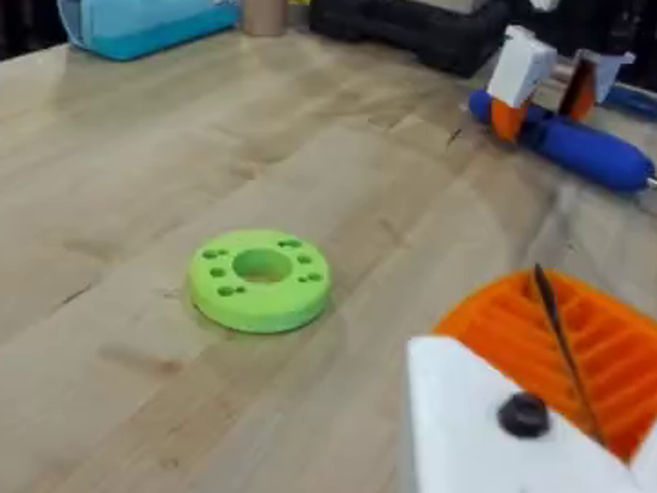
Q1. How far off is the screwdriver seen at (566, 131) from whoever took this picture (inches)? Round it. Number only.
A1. 24

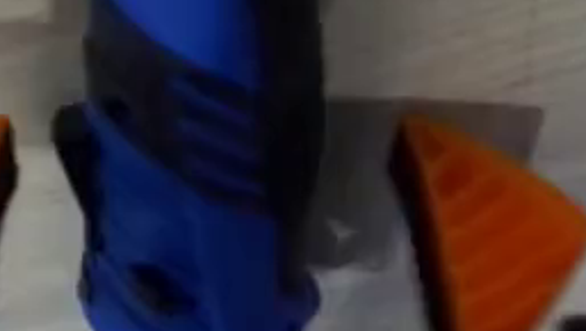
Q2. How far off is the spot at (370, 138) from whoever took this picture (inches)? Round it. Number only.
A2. 8

